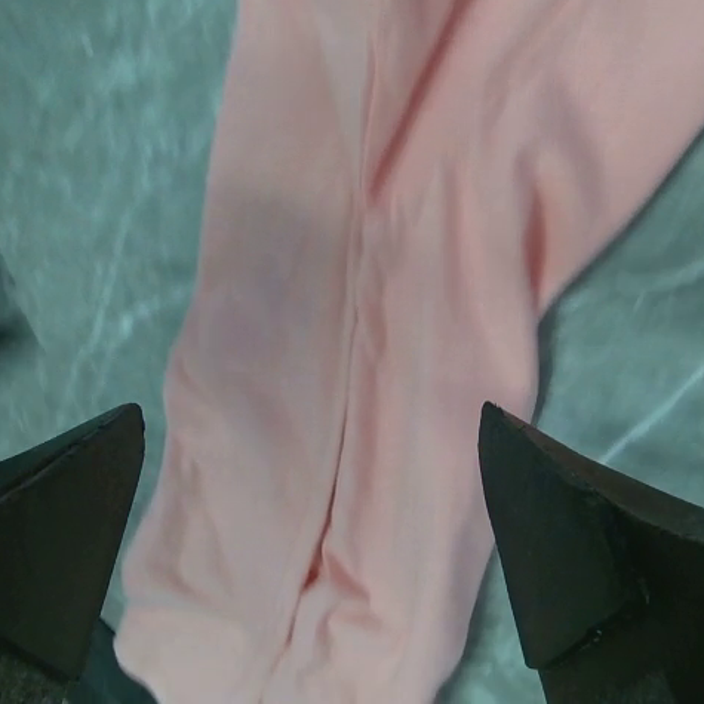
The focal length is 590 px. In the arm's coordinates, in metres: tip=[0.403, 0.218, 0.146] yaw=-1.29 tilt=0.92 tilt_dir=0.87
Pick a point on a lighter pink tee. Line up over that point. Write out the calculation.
Lighter pink tee: at (430, 154)
Going straight down, the gripper lands at: (494, 351)
Gap right in the image ≈ -0.031 m
Gap up in the image ≈ 0.084 m
Image right, in the arm's axes = (cos(yaw), sin(yaw)) = (cos(-1.29), sin(-1.29)) = (0.277, -0.961)
Image up, in the arm's axes = (-sin(yaw), cos(yaw)) = (0.961, 0.277)
Move = gap right × image right + gap up × image up = -0.031 × (0.277, -0.961) + 0.084 × (0.961, 0.277) = (0.072, 0.053) m
New position = tip + move = (0.403, 0.218) + (0.072, 0.053) = (0.475, 0.271) m
Distance to move = √(0.072² + 0.053²) = 0.089 m
Already lined up (within 0.02 m)? 0.089 ≥ 0.02, so no
